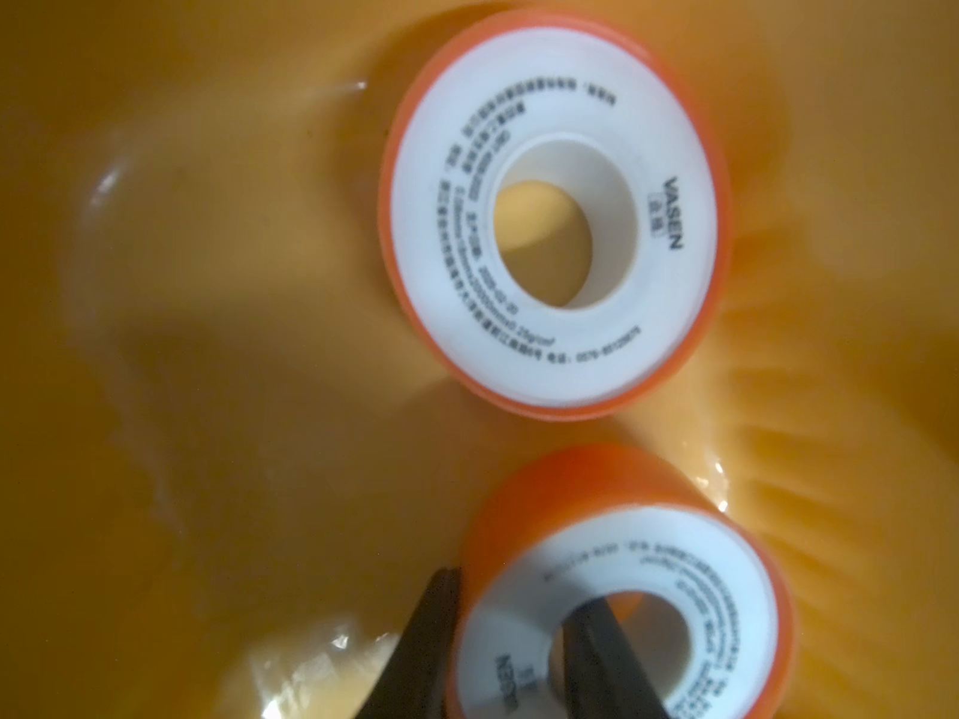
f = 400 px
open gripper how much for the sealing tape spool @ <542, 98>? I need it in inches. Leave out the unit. 3
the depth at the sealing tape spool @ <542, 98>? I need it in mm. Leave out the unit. 74
